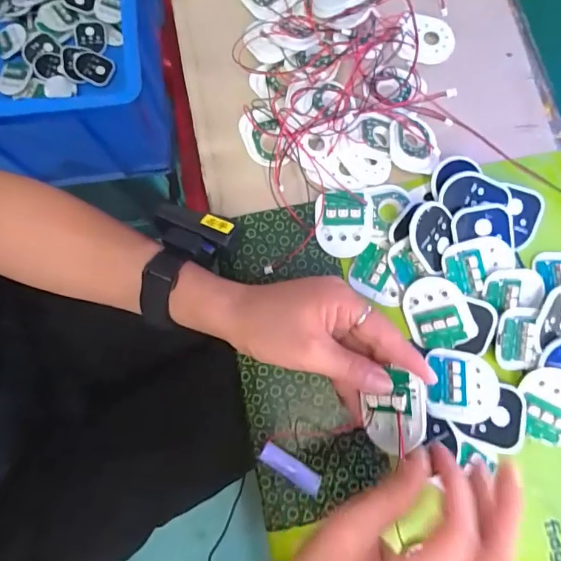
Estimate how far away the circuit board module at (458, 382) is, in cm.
34.5
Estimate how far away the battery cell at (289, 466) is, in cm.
34.2
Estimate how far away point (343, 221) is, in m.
0.378
